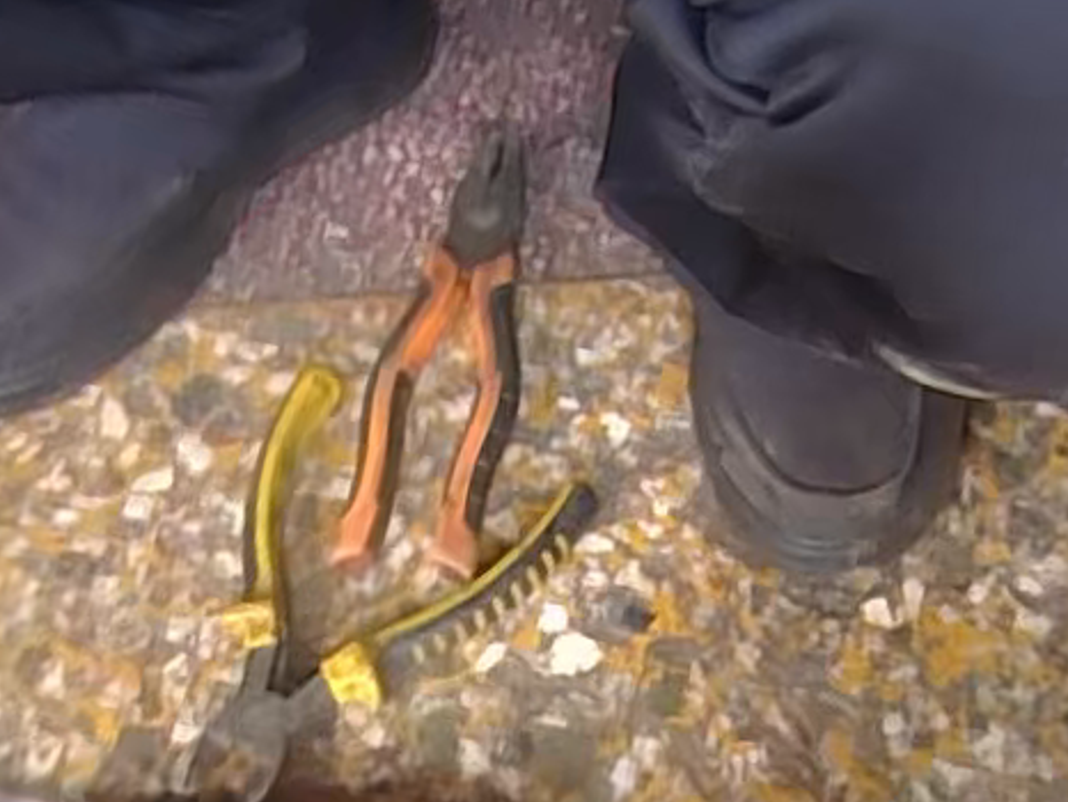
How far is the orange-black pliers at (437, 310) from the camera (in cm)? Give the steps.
Edges: (519, 137), (434, 561)
True size parallel to the image plane: about 16.4 cm
Size in the image = sqrt((519 - 434)^2 + (561 - 137)^2) = 432 px
Focal length: about 1430 px
Distance from the camera = focal length * true size / size in the image = 1430 * 16.4 / 432 = 54.3 cm
